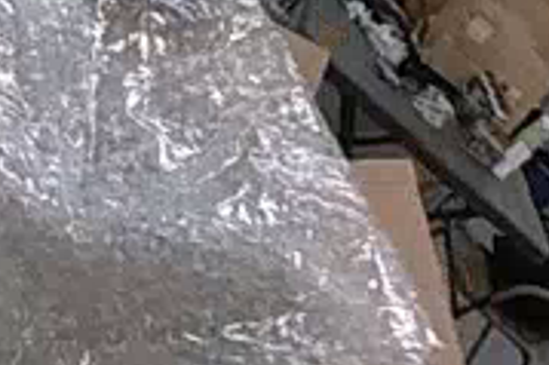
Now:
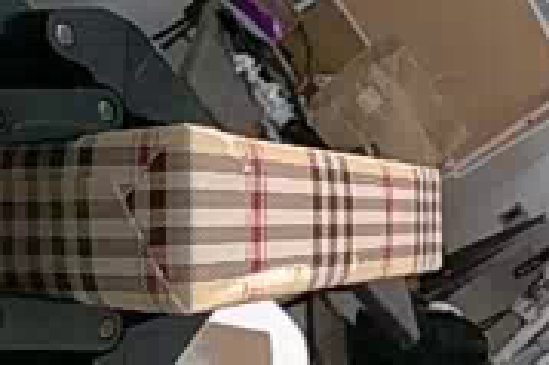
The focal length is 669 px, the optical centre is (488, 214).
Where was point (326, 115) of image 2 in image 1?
[439, 49]
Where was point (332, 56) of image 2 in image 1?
out of view
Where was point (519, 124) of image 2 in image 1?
out of view
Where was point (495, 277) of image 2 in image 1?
out of view
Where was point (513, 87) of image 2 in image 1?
out of view
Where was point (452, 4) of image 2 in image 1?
out of view
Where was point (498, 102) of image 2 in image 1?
out of view
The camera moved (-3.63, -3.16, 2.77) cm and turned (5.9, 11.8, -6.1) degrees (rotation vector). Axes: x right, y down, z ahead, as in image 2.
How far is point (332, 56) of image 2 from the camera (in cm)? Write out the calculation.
Same point in image 1: out of view, so can't triangulate
Depth ≈ 338.0 cm
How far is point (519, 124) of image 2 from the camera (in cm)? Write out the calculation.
Same point in image 1: out of view, so can't triangulate
Depth ≈ 385.7 cm
